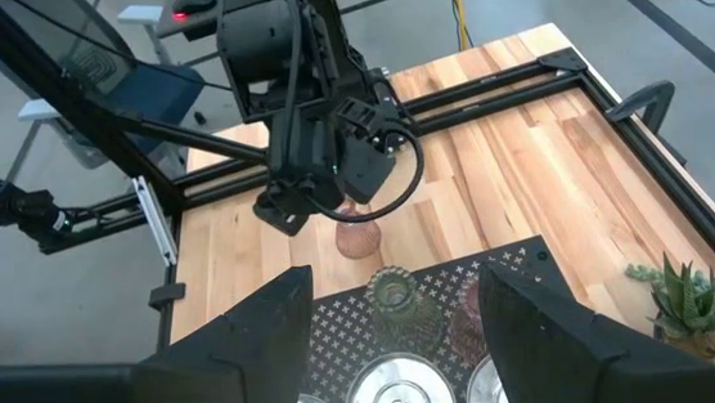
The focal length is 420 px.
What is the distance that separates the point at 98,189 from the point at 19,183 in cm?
73.1

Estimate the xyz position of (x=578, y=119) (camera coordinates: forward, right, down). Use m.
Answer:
(0.659, 0.352, -0.131)

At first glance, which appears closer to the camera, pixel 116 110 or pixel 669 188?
pixel 669 188

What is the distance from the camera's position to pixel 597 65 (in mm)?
2014

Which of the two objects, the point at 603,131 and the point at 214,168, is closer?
the point at 603,131

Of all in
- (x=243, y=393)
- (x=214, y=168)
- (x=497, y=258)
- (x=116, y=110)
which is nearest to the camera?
(x=243, y=393)

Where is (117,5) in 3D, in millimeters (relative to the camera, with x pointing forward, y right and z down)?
(3107, -1792, -1461)

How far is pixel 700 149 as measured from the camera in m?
1.596

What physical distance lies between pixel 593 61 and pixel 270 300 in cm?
238.6

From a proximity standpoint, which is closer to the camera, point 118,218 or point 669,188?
point 669,188

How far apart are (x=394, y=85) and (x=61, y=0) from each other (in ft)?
4.323

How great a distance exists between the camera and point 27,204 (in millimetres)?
715

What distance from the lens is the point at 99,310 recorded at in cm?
180.1

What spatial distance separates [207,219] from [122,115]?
22.0 cm

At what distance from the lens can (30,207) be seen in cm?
71.6

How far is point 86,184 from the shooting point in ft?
8.202

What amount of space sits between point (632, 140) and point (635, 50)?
1815 mm

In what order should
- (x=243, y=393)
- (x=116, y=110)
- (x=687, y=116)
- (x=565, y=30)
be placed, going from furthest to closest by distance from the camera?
(x=565, y=30) → (x=687, y=116) → (x=116, y=110) → (x=243, y=393)

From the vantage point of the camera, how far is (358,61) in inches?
23.94

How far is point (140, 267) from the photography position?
1883 mm

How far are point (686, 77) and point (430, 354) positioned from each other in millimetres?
2121

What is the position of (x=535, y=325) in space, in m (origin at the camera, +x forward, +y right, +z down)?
(0.076, 0.033, 0.023)

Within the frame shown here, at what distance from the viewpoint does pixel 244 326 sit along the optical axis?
0.227 ft
